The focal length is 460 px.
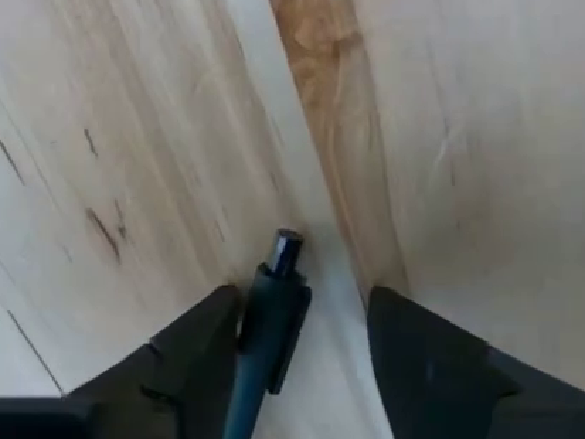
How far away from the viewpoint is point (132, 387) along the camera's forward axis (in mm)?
59

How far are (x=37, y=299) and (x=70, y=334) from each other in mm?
11

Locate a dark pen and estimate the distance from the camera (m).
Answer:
(269, 323), 0.097 m

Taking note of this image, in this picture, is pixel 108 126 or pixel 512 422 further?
pixel 108 126

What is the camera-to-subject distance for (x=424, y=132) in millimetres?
94

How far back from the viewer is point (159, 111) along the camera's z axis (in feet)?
0.295

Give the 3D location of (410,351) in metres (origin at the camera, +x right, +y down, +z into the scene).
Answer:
(0.021, 0.024, 0.083)

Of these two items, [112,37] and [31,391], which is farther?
[31,391]

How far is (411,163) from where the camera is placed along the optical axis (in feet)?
0.313

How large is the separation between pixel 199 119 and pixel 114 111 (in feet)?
0.056

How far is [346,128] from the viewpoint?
0.093 m

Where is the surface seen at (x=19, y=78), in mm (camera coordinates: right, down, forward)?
(-53, -28, 87)

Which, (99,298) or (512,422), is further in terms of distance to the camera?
(99,298)

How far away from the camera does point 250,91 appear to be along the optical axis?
90 millimetres

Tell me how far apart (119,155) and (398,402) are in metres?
0.074

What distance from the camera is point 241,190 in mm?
96

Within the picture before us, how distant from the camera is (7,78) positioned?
3.42 inches

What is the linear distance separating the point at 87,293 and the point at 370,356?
0.215 feet
